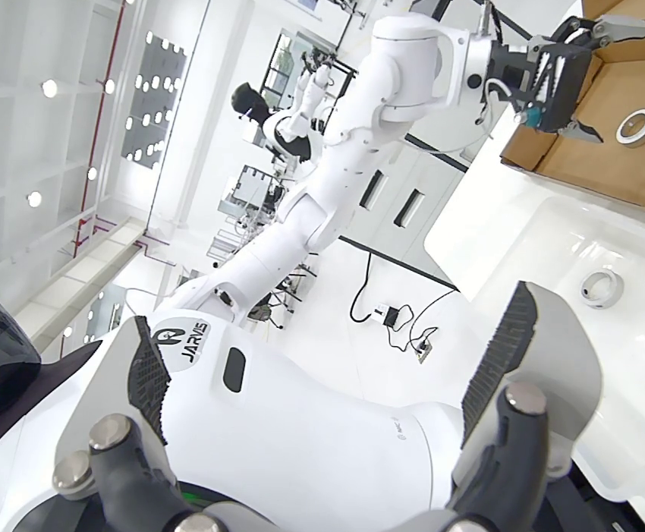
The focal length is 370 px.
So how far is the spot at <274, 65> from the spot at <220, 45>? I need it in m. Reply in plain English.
The spot at <274, 65> and the spot at <220, 45> sit about 0.83 m from each other.
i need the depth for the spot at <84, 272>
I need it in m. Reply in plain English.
Relative to the camera, the spot at <84, 272> sits at a depth of 5.93 m.
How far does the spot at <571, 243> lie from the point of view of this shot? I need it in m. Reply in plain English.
Looking through the camera, the spot at <571, 243> is about 0.51 m away.
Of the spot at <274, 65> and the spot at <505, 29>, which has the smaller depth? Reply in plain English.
Comparing the spot at <274, 65> and the spot at <505, 29>, the smaller distance from the camera belongs to the spot at <505, 29>.
